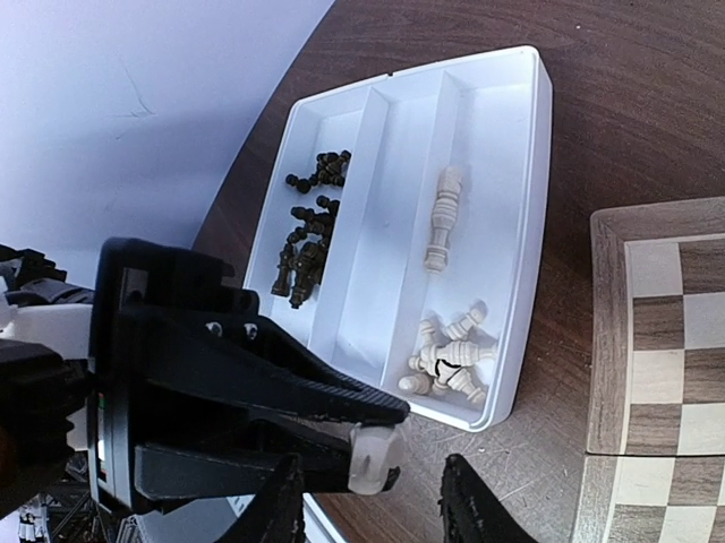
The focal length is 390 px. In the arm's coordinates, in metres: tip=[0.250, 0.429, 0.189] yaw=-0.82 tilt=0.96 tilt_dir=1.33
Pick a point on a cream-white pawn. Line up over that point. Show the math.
Cream-white pawn: at (444, 215)
Going straight down, the gripper lands at: (376, 473)
Offset right in the image ≈ -0.048 m, after correcting for the viewing angle (in raw pixels, the point is right of the landing spot)
Offset up in the image ≈ 0.150 m
Image right, in the arm's axes = (cos(yaw), sin(yaw)) = (cos(-0.82), sin(-0.82)) = (0.682, -0.731)
Image up, in the arm's axes = (-sin(yaw), cos(yaw)) = (0.731, 0.682)
Move = offset right × image right + offset up × image up = -0.048 × (0.682, -0.731) + 0.150 × (0.731, 0.682) = (0.077, 0.137) m
New position = tip + move = (0.250, 0.429) + (0.077, 0.137) = (0.327, 0.566) m
Length of the move = √(0.077² + 0.137²) = 0.157 m
Lined up to begin with (within 0.02 m)? 0.157 ≥ 0.02, so no
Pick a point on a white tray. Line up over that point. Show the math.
White tray: at (474, 112)
Going straight down, the gripper lands at: (376, 473)
Offset right in the image ≈ -0.013 m, after correcting for the viewing angle (in raw pixels, the point is right of the landing spot)
Offset up in the image ≈ 0.242 m
Image right, in the arm's axes = (cos(yaw), sin(yaw)) = (cos(-0.82), sin(-0.82)) = (0.682, -0.731)
Image up, in the arm's axes = (-sin(yaw), cos(yaw)) = (0.731, 0.682)
Move = offset right × image right + offset up × image up = -0.013 × (0.682, -0.731) + 0.242 × (0.731, 0.682) = (0.168, 0.175) m
New position = tip + move = (0.250, 0.429) + (0.168, 0.175) = (0.418, 0.604) m
Length of the move = √(0.168² + 0.175²) = 0.243 m
Lined up to begin with (within 0.02 m)? 0.243 ≥ 0.02, so no
